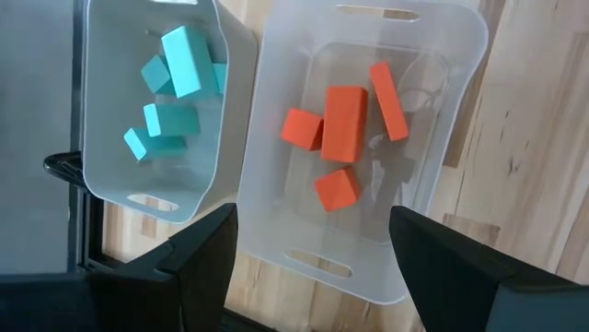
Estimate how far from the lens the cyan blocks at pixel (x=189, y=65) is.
0.274m.
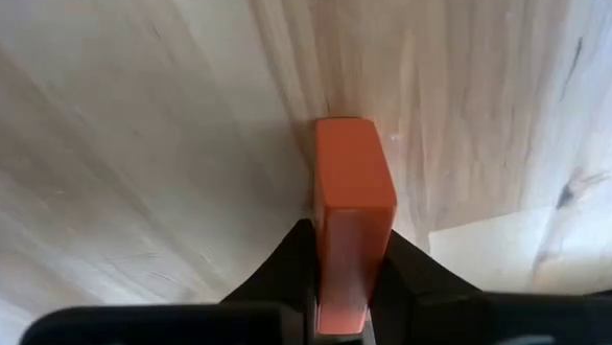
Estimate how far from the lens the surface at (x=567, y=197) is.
0.119m.
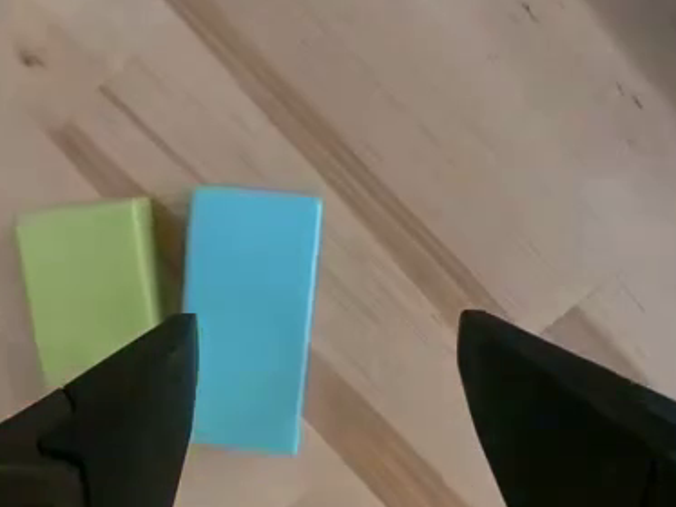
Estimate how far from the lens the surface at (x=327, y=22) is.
0.136m.
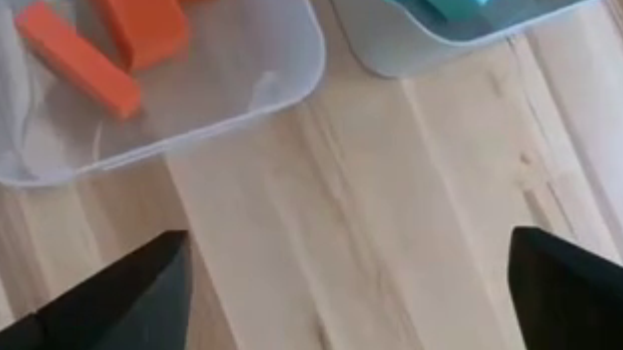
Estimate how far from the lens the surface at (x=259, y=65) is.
0.340m.
